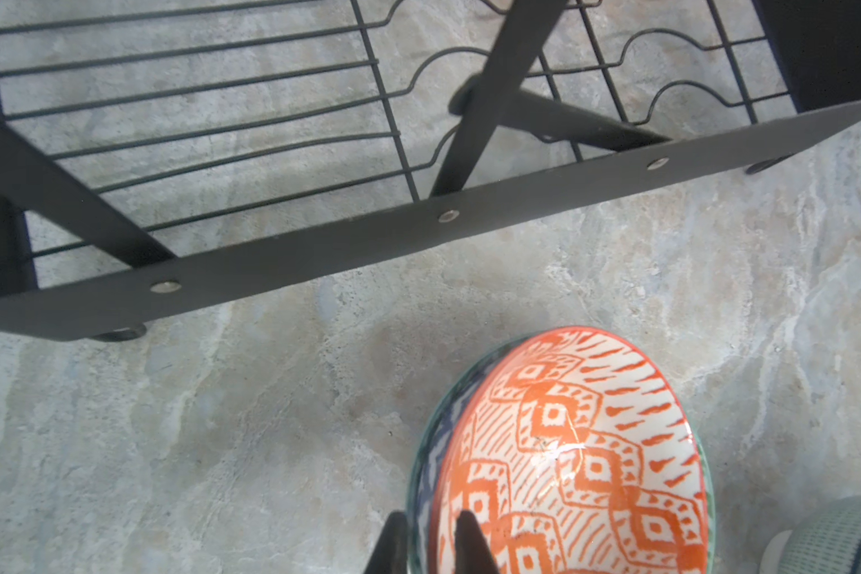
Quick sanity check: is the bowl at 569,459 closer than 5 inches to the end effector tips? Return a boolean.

true

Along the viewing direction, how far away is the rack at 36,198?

about 2.8 inches

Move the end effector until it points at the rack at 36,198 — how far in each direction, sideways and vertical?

left: 2.9 inches; up: 2.9 inches

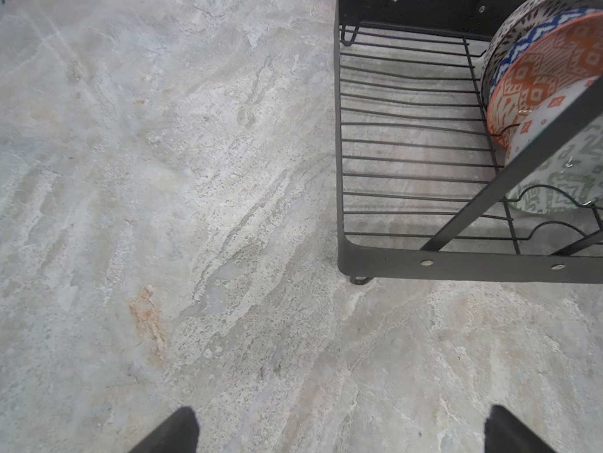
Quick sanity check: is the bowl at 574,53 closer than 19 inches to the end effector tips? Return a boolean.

true

